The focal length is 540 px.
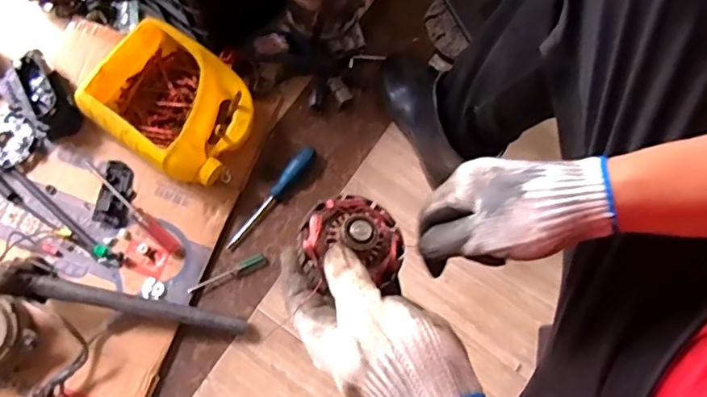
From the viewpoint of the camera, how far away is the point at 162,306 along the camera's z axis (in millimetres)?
753

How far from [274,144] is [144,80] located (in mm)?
222

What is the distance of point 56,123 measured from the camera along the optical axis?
2.660 ft

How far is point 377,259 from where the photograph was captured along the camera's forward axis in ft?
1.289

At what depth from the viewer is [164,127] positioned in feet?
2.695

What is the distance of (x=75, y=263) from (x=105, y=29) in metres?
0.380

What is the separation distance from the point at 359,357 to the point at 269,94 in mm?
637

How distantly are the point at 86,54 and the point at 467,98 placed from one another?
61.6 centimetres

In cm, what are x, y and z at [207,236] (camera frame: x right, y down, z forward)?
(-22.1, 5.8, 81.5)

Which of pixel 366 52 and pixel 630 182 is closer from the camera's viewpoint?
pixel 630 182

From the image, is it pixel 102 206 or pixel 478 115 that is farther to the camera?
pixel 102 206

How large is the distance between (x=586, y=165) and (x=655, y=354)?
0.173m

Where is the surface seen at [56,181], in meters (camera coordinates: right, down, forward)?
(-0.453, -0.025, 0.826)

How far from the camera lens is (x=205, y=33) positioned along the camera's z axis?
0.837 meters

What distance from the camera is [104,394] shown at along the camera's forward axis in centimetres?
75.0

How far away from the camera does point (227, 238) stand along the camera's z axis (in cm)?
82.7

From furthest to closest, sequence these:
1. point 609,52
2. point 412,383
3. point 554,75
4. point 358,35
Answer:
point 358,35, point 554,75, point 609,52, point 412,383

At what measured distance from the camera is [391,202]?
851 millimetres

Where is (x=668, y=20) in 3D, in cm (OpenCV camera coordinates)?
(25.2, -14.2, 43.2)

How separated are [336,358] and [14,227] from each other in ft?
2.233

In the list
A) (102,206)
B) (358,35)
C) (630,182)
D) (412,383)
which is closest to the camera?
(412,383)

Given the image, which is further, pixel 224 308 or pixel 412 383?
pixel 224 308

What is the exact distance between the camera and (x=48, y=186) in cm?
82.3
